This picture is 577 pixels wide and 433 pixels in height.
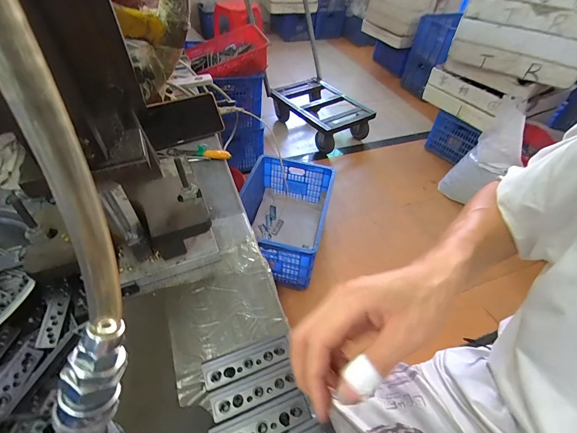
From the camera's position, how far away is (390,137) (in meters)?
2.263

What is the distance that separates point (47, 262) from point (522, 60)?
6.063ft

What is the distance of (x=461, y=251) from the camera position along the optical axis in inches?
11.22

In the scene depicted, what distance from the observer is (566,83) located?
54.35 inches

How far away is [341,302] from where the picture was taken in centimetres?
23.4

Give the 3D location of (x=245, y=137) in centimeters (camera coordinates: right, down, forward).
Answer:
(-23.7, -43.4, 166.2)

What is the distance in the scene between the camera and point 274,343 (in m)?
0.325

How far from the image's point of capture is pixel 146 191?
367 mm

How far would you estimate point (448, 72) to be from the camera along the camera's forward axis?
1753mm

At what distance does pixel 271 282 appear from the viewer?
384 millimetres

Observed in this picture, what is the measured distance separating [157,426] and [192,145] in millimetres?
452

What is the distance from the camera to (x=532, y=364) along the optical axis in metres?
0.338

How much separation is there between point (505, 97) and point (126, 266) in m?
1.851

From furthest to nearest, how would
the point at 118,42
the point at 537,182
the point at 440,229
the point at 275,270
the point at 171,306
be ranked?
the point at 440,229 → the point at 275,270 → the point at 171,306 → the point at 537,182 → the point at 118,42

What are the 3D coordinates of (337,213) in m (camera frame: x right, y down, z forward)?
(0.260, -0.018, 1.614)

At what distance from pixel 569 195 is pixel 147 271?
432 millimetres

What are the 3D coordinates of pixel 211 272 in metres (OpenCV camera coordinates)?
(-0.099, 0.073, 0.388)

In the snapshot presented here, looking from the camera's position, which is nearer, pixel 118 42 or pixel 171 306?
pixel 118 42

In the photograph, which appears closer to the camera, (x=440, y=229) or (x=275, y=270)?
(x=275, y=270)

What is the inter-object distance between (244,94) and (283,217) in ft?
2.054

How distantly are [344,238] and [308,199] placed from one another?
1.068 ft

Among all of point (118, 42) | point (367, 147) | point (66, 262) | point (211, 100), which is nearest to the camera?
point (118, 42)
